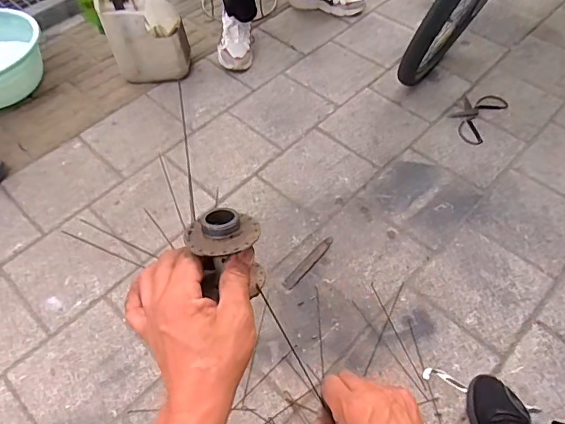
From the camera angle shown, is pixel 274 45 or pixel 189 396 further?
pixel 274 45

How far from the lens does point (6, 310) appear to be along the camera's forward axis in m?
1.020

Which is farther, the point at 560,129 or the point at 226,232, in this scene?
the point at 560,129

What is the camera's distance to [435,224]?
1153 mm

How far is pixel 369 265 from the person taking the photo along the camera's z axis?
3.589 ft

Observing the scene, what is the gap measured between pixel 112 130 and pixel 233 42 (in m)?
0.476

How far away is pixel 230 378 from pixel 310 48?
138.0cm

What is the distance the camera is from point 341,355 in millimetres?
969

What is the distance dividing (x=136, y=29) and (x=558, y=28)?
1415mm

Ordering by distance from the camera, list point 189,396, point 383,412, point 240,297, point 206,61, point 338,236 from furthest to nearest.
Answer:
point 206,61 → point 338,236 → point 383,412 → point 240,297 → point 189,396

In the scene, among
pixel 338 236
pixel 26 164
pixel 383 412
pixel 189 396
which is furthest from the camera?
pixel 26 164

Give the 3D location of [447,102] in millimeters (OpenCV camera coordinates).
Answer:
(508, -337, 1389)

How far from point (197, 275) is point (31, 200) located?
3.287ft

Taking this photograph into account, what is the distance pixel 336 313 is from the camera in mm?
1022

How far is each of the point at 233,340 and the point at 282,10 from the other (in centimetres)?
155.1

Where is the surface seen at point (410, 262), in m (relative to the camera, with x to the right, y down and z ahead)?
(0.311, 0.123, 1.097)

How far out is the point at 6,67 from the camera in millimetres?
1378

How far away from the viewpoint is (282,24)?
1637 mm

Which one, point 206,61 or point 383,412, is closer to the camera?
point 383,412

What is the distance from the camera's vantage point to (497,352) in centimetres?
96.3

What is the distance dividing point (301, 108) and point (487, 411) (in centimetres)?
93.6

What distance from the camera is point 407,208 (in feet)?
3.885

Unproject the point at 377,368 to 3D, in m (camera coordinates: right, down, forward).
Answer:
(0.200, 0.330, 0.953)
